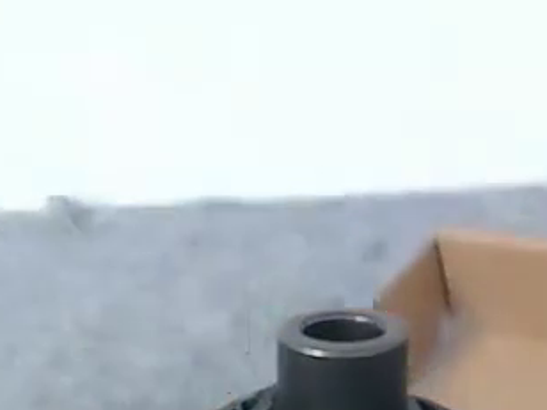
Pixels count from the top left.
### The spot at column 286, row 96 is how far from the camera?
0.458 metres

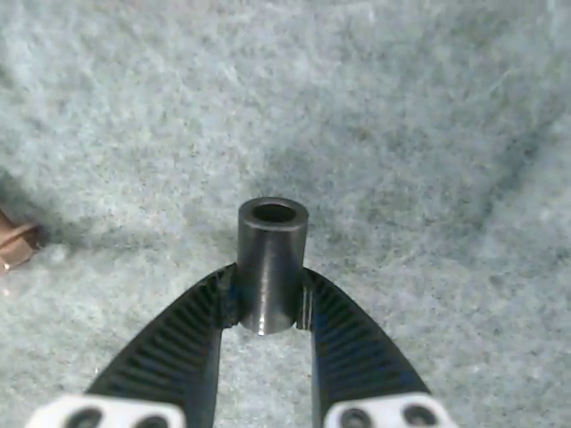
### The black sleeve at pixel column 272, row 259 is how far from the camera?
0.107 metres

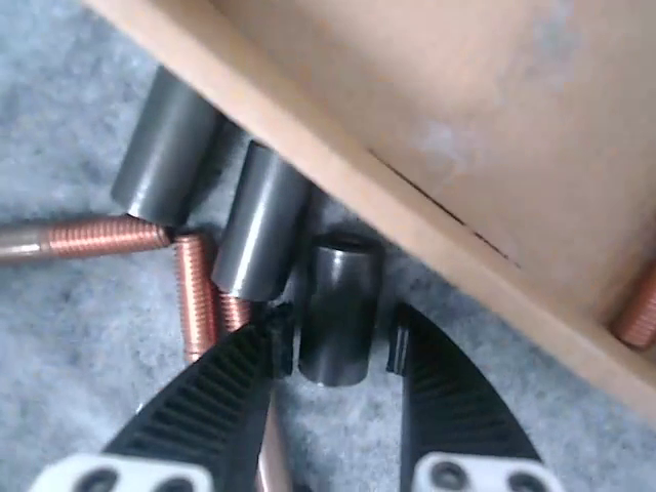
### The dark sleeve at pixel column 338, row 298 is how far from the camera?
0.109 metres

